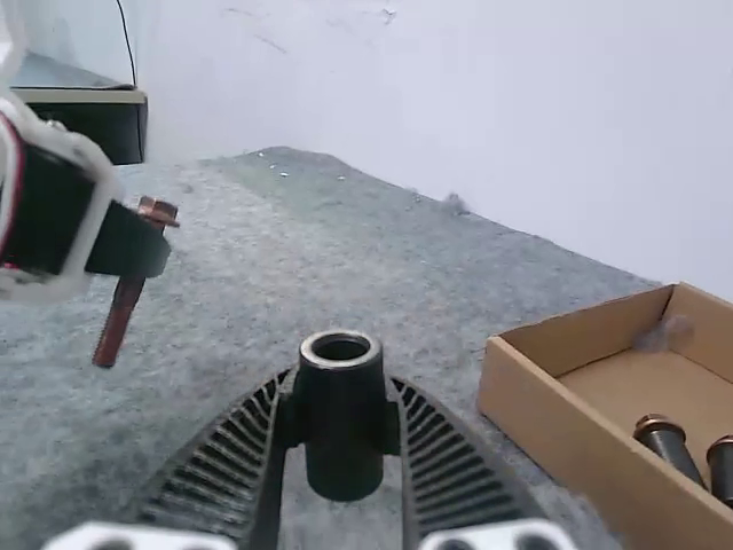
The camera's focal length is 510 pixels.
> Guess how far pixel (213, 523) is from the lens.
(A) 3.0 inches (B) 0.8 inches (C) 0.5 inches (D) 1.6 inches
A
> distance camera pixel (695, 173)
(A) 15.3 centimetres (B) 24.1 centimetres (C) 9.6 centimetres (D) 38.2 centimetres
D
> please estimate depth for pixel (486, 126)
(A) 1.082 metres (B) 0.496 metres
B
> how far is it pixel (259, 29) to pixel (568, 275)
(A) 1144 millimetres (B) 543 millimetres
B
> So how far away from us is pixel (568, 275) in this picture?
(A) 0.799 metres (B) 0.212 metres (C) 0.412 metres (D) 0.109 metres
C
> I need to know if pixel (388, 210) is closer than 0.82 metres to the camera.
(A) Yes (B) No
A
